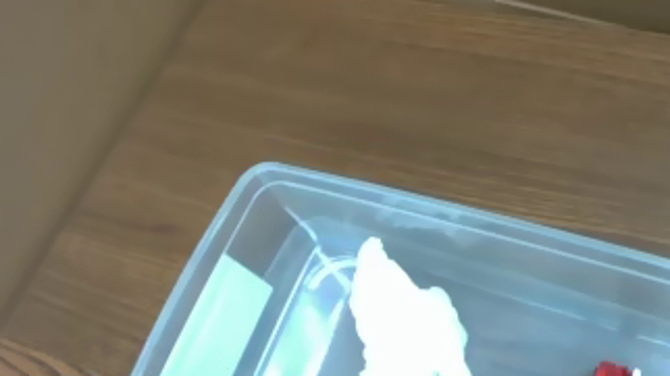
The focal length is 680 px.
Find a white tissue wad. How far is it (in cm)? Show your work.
Location: (408, 325)
Endpoints: (358, 332), (466, 340)
Apparent span = √((466 - 358)² + (340 - 332)²) = 108 px
Physical span ≈ 6.4 cm
Distance from the camera = focal length × physical span / apparent span = 680 × 6.4 / 108 = 40.3 cm
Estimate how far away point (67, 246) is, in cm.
55.4
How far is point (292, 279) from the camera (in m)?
0.466
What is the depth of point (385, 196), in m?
0.384
